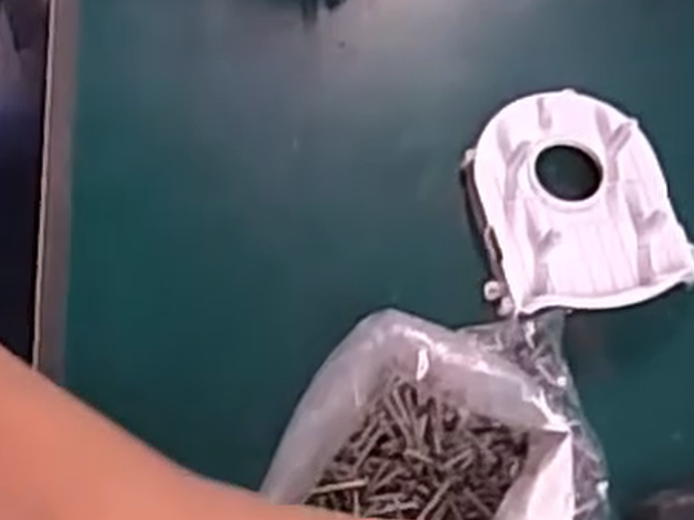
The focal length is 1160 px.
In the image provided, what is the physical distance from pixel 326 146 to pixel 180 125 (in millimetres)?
55

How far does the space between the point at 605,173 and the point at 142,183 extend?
0.16 m

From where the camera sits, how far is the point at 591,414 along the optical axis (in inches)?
15.42

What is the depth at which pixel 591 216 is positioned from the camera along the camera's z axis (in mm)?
411

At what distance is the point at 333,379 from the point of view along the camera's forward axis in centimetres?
36.9

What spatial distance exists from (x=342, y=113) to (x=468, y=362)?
0.12 metres

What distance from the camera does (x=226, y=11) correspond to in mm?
450

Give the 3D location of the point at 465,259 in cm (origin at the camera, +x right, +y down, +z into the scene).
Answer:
(4.0, 0.0, 40.9)

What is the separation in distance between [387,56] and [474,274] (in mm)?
93

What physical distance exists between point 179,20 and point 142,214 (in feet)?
0.28

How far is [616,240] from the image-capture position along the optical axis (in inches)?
16.05

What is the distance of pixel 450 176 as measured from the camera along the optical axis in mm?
421

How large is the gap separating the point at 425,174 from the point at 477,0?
0.08 metres

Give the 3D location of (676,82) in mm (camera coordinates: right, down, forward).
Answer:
(118, -64, 446)

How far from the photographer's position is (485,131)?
42.5cm

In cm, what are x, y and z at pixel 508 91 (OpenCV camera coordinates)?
(5.7, -6.1, 43.7)

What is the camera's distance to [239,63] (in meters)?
0.44

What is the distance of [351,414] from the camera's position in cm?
37.3
